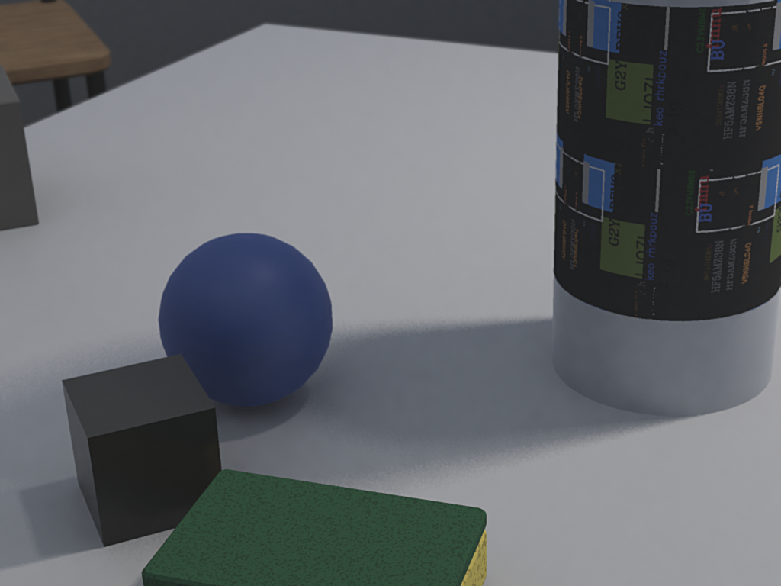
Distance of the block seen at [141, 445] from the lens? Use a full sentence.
From the viewpoint of this photo, the block seen at [141, 445] is 429 mm away.

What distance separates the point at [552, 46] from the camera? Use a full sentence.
The range from the camera to the point at [552, 46] is 3659 mm.

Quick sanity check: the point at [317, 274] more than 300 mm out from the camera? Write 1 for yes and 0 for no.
1

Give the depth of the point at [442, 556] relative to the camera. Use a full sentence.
Along the camera's viewing axis, the point at [442, 556] is 385 mm out.

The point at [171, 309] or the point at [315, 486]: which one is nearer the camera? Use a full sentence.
In the comparison between the point at [171, 309] and the point at [315, 486], the closer to the camera is the point at [315, 486].

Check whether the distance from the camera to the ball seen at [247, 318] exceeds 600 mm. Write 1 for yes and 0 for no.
0

